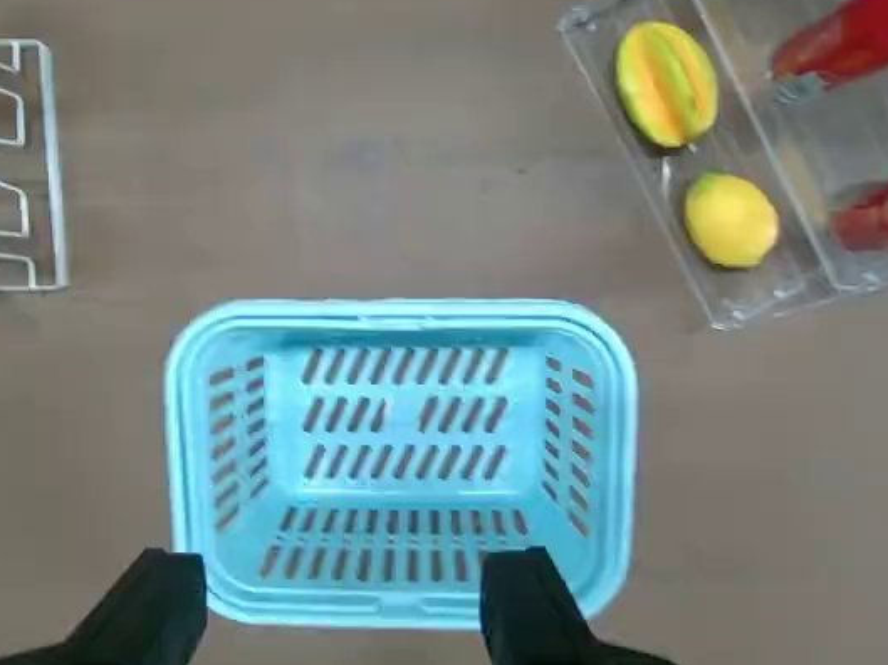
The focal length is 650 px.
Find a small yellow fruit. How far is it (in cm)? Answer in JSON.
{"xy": [729, 220], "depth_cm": 53.4}
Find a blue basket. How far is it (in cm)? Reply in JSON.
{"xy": [208, 450], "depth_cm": 48.2}
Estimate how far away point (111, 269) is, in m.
0.624
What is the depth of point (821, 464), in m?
0.612
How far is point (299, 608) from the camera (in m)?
0.466
